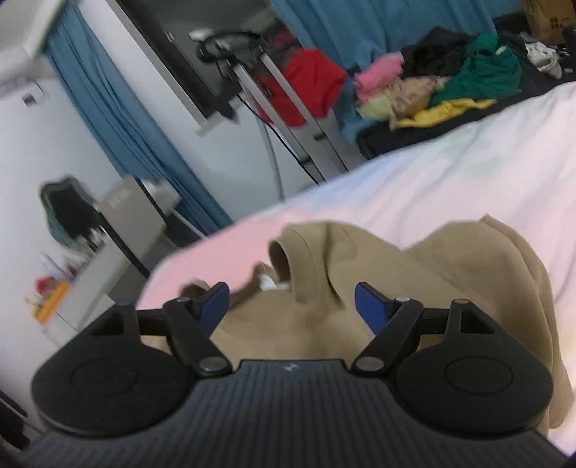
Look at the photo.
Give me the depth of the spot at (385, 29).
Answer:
95.0 centimeters
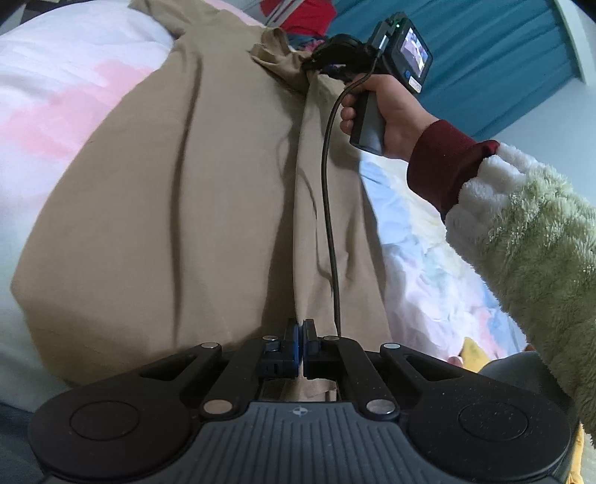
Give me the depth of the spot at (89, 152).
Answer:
12.5 centimeters
